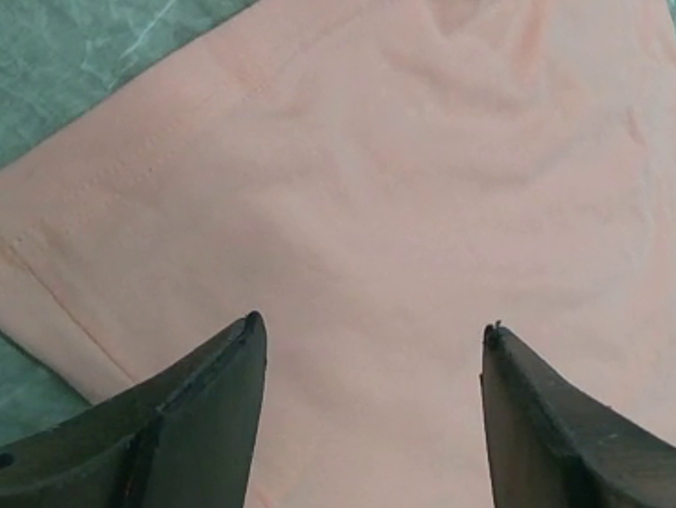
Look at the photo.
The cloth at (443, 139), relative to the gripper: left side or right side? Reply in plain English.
Right, that's it.
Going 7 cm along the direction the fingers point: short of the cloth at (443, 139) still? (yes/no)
yes
